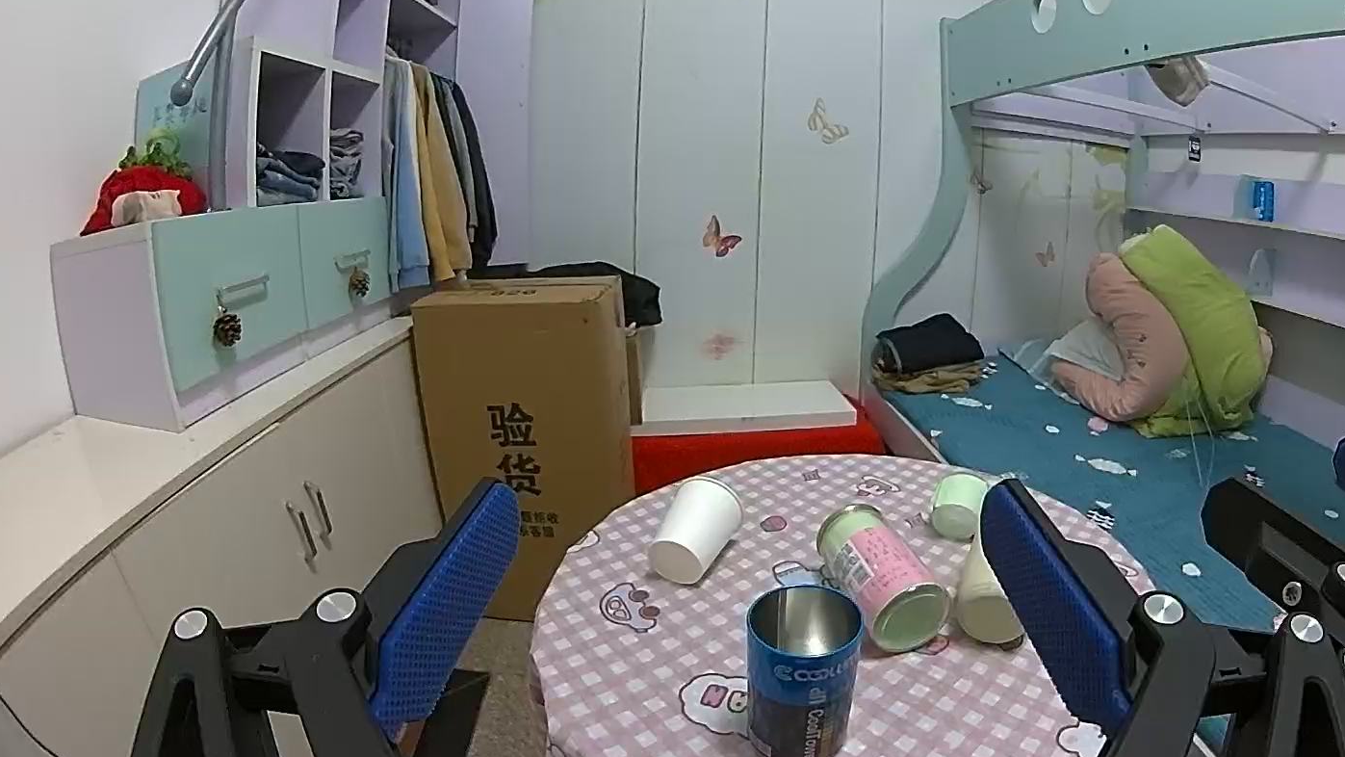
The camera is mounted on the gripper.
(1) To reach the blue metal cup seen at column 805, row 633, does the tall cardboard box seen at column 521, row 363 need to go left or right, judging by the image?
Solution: right
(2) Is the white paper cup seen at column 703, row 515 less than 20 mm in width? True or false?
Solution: false
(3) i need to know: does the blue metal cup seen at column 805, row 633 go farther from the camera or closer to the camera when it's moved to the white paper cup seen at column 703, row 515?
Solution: farther
